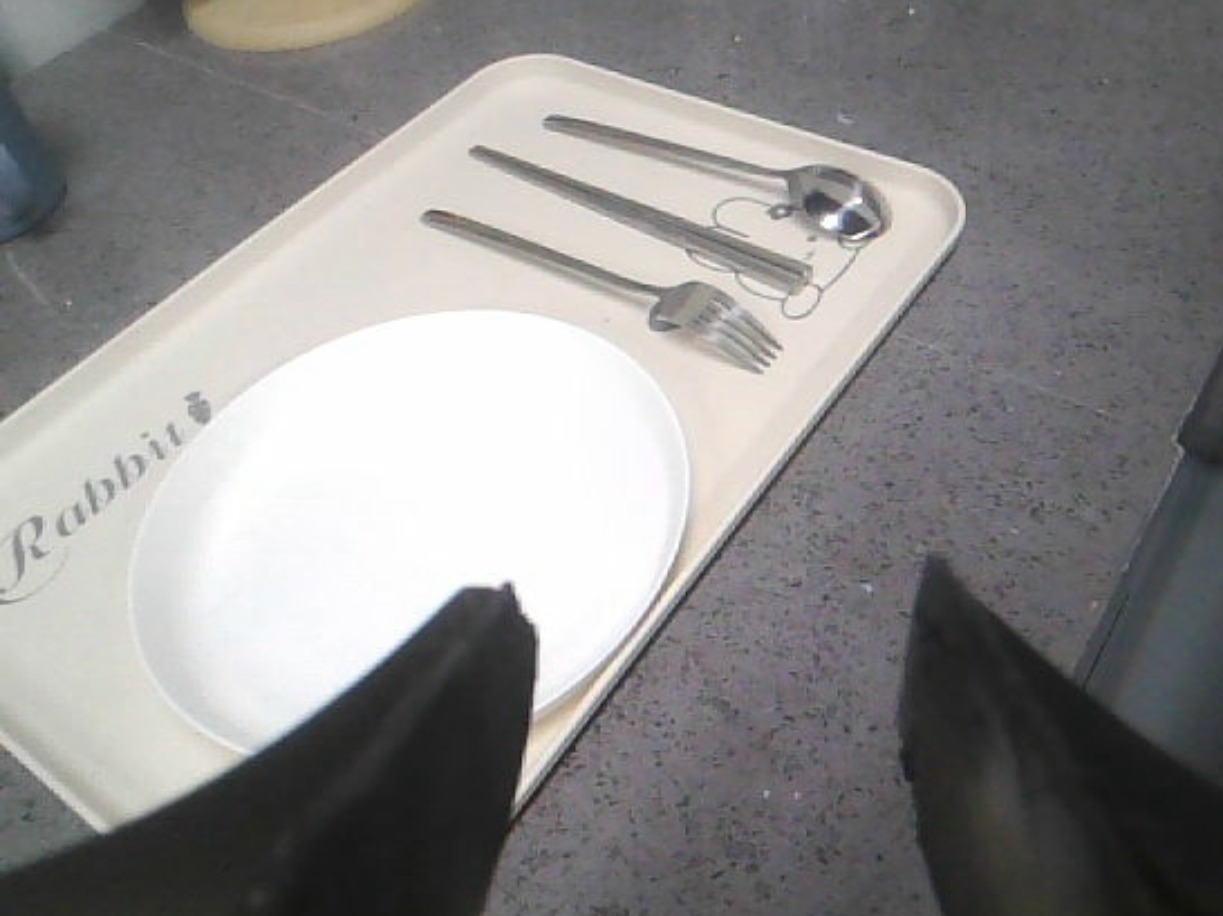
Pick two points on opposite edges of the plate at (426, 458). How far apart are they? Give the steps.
Physical size ≈ 18.1 cm
Edges: (133, 559), (688, 485)
Size in the image = √((688 − 133)² + (559 − 485)²) = 560 px
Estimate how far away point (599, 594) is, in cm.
35.4
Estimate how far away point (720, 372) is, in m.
0.420
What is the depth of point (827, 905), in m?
0.292
